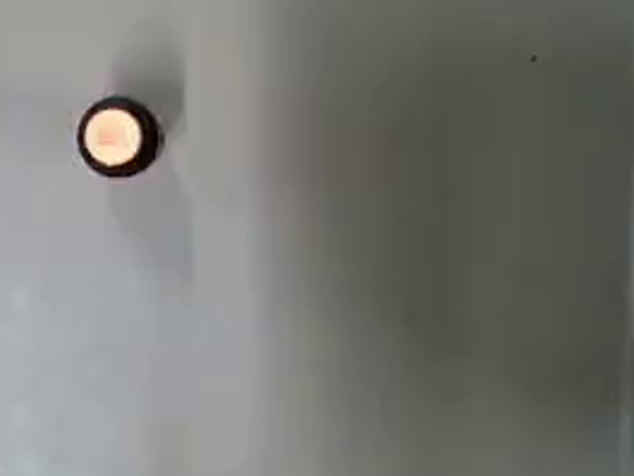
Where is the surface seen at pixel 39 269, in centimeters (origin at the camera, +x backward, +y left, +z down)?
(-56.4, 17.4, 1.9)

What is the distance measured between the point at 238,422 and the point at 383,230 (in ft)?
0.497

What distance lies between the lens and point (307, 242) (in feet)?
1.919

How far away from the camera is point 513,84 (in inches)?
23.38

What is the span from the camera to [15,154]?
55.5 cm

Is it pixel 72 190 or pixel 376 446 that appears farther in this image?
pixel 376 446

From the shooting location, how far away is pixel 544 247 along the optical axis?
605 mm

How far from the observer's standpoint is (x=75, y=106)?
1.831 ft

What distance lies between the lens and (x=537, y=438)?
61.5 centimetres

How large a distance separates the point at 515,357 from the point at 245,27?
267mm

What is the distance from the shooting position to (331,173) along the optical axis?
58.3 centimetres

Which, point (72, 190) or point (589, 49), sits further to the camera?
point (589, 49)

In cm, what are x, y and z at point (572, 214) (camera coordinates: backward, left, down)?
(-60.6, -15.5, -1.4)

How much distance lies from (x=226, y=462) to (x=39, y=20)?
0.301 m

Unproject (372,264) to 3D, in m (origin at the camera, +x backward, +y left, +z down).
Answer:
(-0.591, -0.032, 0.017)

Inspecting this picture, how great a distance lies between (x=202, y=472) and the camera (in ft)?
1.930

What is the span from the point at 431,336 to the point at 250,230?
13.3 centimetres

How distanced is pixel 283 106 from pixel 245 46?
43 millimetres

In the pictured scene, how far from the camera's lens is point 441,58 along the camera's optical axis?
1.924 ft

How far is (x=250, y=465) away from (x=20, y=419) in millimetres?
150
